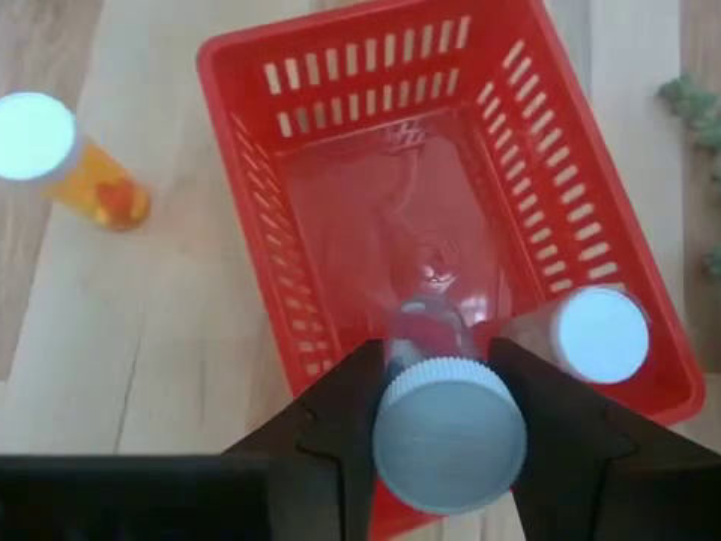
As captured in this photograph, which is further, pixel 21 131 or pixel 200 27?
pixel 200 27

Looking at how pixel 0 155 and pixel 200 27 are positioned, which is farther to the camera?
pixel 200 27

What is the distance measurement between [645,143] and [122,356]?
9.32 inches

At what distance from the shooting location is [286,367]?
0.135 m

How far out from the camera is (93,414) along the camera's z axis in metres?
0.185

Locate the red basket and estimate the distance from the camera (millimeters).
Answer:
(358, 90), 186 millimeters

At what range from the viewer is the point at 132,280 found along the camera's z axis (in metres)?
0.195

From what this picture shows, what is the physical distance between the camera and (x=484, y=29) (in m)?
0.175

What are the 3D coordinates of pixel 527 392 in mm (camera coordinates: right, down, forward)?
(28, 20, 79)

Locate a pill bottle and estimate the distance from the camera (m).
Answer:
[451, 436], 0.079 m

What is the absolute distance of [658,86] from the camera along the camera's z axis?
0.217 metres

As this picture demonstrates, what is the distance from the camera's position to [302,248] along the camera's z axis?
0.645 ft

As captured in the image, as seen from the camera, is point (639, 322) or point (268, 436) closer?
point (268, 436)

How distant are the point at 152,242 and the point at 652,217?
0.689 ft

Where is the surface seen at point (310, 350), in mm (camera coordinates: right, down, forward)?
(-15, 25, 152)

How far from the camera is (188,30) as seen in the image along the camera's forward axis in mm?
217

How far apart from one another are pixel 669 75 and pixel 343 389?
9.10 inches

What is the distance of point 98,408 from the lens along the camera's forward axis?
7.30 inches

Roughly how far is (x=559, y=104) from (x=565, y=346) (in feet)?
0.270
